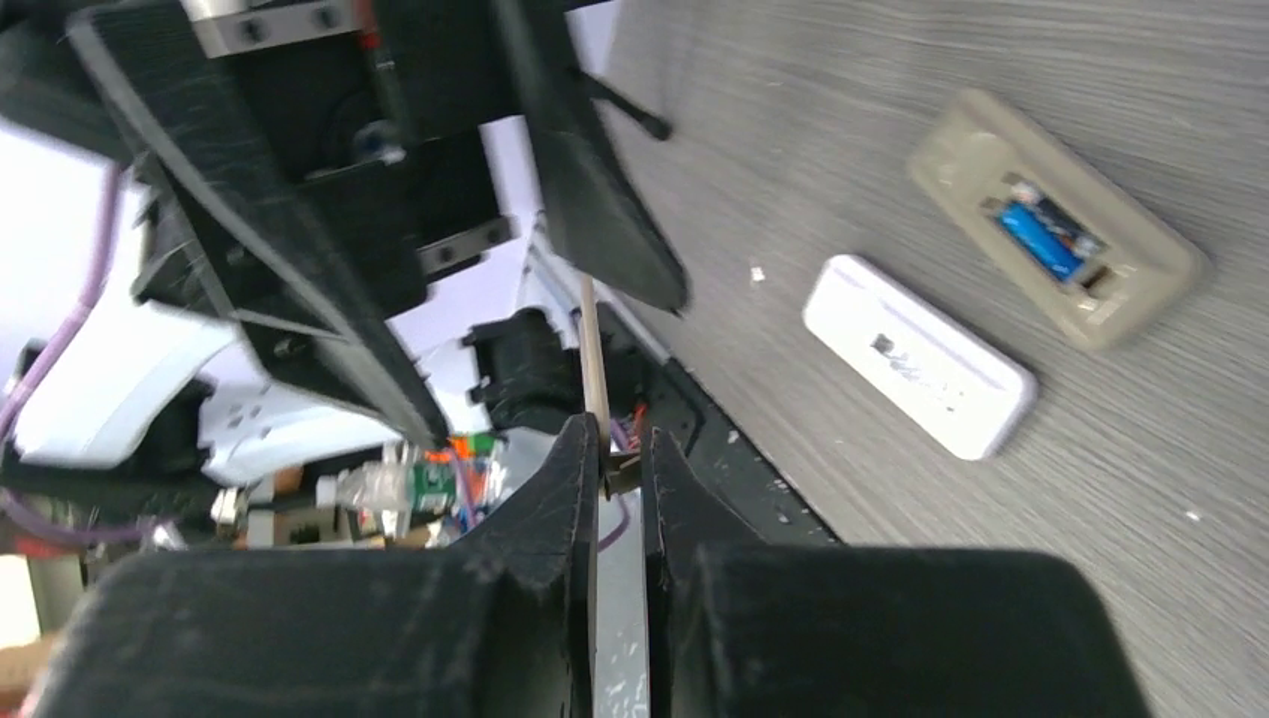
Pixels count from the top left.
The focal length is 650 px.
### how far apart the bench @ (1108,464) and the remote @ (959,142)
Approximately 15.1 centimeters.

### Longest side of the remote @ (959,142) — how long?
Approximately 12.6 centimeters.

### What distance is the bench @ (1108,464) from the camera at?
Approximately 26.0 centimeters.

